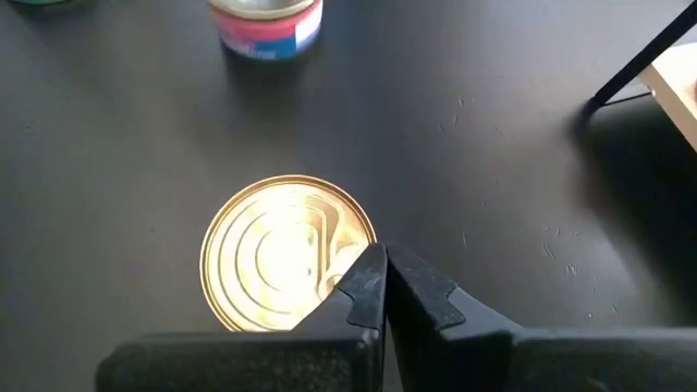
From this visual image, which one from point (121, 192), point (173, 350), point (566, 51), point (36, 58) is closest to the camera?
point (173, 350)

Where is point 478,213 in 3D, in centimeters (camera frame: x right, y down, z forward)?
(8.0, 1.1, 22.7)

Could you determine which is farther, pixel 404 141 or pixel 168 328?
pixel 404 141

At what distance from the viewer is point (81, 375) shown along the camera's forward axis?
17.3 centimetres

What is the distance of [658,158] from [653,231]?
0.06 metres

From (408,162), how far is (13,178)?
24.3 cm

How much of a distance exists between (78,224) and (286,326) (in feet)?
0.46

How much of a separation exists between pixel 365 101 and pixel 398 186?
0.230ft

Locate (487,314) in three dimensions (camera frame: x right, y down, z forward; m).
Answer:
(0.024, 0.021, 0.063)

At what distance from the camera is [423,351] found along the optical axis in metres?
0.07

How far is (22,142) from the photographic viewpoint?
219mm

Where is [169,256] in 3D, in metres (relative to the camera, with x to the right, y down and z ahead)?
(-0.105, 0.034, 0.199)

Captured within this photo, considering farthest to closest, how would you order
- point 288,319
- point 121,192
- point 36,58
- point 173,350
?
point 36,58 → point 121,192 → point 288,319 → point 173,350

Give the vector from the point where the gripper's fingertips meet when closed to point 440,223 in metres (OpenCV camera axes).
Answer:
(0.043, -0.001, 0.113)

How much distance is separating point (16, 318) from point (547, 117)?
0.35 meters

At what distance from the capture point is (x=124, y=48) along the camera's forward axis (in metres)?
0.26

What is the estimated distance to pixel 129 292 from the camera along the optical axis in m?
0.19

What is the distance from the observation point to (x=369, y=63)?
0.885 feet

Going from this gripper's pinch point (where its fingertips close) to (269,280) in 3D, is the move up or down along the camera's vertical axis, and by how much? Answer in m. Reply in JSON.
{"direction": "down", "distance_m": 0.022}

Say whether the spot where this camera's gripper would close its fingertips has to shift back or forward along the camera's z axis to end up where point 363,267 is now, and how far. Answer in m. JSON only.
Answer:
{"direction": "back", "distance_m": 0.024}

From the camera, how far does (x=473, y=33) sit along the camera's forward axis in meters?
0.29

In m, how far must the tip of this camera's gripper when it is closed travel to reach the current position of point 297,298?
0.08

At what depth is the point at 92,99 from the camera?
235 millimetres

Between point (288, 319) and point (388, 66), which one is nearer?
point (288, 319)

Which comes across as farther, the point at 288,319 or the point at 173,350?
the point at 288,319

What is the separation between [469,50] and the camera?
285 millimetres

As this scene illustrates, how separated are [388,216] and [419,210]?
2.1 cm
